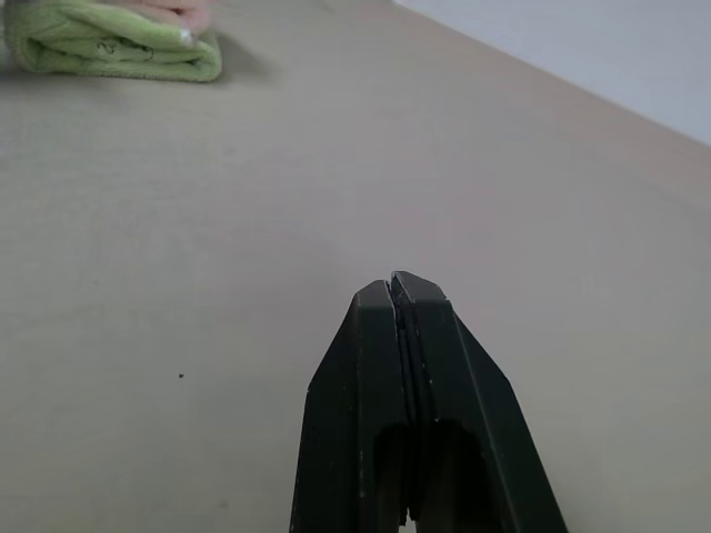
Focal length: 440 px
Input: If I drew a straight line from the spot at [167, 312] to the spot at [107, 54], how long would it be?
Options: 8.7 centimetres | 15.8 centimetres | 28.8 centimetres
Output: 28.8 centimetres
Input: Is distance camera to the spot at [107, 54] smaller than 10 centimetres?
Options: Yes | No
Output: No
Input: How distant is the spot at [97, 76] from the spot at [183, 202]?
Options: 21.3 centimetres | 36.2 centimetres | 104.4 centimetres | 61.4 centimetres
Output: 21.3 centimetres
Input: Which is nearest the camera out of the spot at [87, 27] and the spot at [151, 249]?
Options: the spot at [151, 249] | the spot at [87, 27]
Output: the spot at [151, 249]
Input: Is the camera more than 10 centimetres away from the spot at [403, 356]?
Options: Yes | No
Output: No
